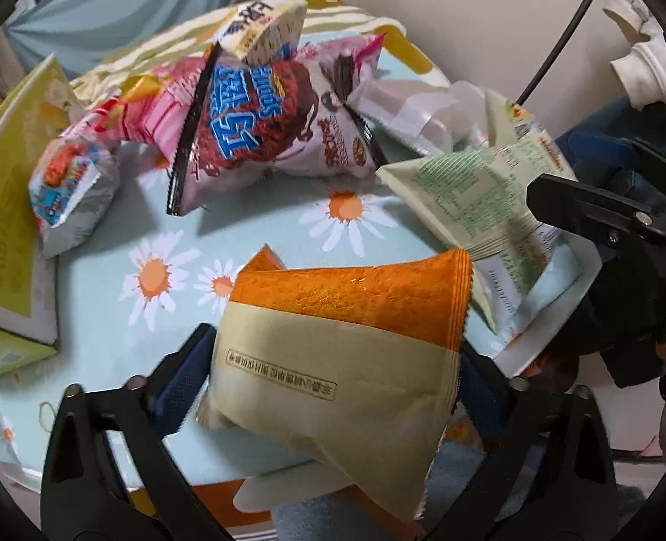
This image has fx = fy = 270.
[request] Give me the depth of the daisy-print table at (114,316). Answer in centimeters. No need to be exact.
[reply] 13 centimeters or so.
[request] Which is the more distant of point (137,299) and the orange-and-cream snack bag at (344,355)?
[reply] point (137,299)
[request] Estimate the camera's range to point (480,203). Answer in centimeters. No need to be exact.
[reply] Somewhere near 11 centimeters.
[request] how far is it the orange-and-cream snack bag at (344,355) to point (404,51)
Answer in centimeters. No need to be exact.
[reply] roughly 73 centimeters
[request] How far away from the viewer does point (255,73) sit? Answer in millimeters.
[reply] Estimated at 102 millimeters.
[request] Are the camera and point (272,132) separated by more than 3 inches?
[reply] yes
